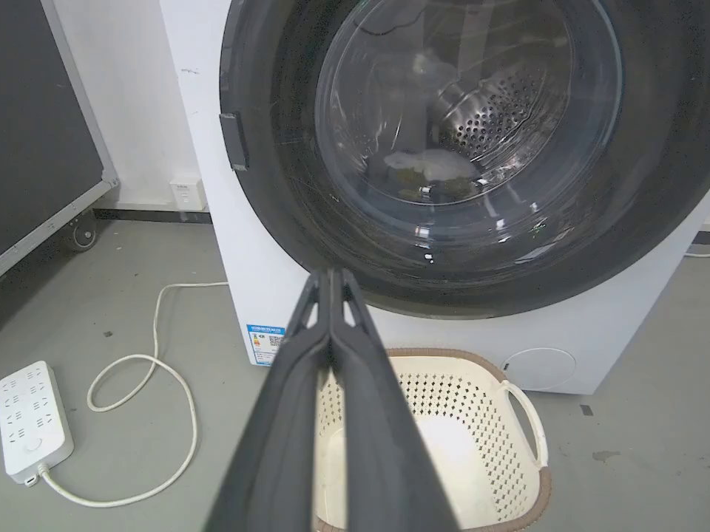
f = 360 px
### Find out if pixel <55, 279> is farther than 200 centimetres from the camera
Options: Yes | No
No

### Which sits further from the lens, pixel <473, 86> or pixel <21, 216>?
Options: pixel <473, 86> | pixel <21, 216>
pixel <21, 216>

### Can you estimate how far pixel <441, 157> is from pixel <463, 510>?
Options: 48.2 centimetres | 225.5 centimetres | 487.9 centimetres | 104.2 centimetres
48.2 centimetres

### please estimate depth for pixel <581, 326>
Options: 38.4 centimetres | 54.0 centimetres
54.0 centimetres

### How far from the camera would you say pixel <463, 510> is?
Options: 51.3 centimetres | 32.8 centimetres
51.3 centimetres

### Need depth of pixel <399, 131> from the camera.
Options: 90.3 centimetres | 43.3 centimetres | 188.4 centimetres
43.3 centimetres

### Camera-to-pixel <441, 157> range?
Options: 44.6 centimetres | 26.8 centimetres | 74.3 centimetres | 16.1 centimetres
44.6 centimetres

